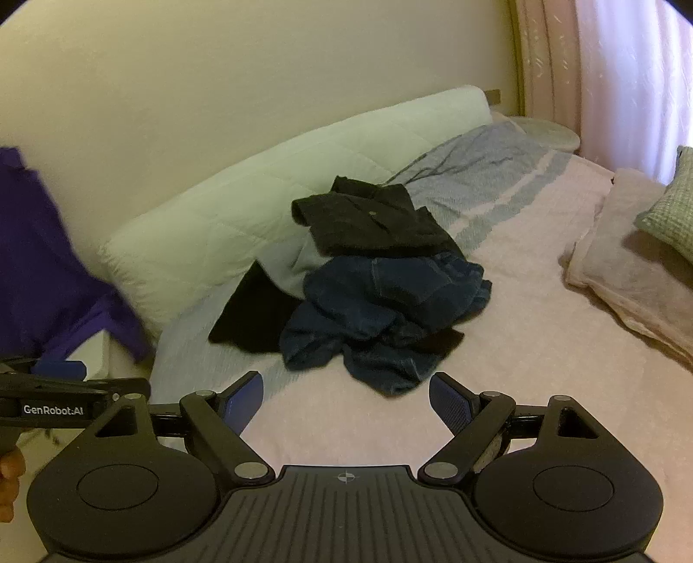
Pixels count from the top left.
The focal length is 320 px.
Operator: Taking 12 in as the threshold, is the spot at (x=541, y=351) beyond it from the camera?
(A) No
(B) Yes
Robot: B
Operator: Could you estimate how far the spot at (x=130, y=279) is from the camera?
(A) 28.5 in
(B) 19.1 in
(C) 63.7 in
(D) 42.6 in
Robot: A
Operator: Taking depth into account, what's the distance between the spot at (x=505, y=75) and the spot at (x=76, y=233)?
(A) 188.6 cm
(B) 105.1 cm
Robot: A
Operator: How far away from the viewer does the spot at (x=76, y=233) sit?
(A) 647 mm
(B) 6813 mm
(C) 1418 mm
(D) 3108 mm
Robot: A
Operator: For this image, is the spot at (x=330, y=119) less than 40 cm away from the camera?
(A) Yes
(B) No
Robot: B
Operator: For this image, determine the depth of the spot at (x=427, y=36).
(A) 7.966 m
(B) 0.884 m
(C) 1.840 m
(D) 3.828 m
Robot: B
